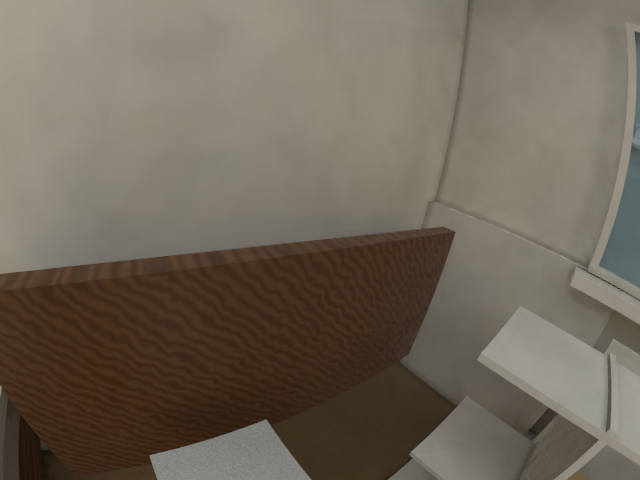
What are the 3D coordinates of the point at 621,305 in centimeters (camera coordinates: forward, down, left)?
(72.1, 29.1, -134.0)

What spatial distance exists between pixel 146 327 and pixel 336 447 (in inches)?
51.16

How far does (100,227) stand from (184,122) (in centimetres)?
43.2

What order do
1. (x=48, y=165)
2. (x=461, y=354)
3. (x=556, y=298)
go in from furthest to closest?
(x=461, y=354)
(x=556, y=298)
(x=48, y=165)

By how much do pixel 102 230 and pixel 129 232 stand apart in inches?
3.78

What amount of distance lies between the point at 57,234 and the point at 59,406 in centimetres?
52.2

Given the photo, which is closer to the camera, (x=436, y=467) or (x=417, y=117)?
(x=436, y=467)

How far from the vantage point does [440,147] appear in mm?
1645

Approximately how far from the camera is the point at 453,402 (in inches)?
65.38

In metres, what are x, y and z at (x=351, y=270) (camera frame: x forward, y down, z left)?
(0.949, 0.103, -0.106)

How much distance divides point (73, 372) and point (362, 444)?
4.871 ft

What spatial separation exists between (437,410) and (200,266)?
1846 mm

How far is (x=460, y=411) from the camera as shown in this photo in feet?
3.550

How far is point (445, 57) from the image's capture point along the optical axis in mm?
1365

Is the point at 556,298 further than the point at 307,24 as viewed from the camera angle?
Yes

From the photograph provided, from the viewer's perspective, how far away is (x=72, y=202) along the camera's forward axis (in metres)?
0.631

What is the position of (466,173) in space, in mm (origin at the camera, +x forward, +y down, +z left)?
(1610, -424, -933)

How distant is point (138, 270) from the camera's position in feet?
1.765

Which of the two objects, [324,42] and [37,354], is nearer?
[37,354]

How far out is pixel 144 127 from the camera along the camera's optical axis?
0.699 m

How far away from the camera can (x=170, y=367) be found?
0.652m

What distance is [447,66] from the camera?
1.405m

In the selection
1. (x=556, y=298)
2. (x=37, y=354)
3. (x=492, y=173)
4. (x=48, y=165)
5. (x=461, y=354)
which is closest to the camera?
(x=37, y=354)
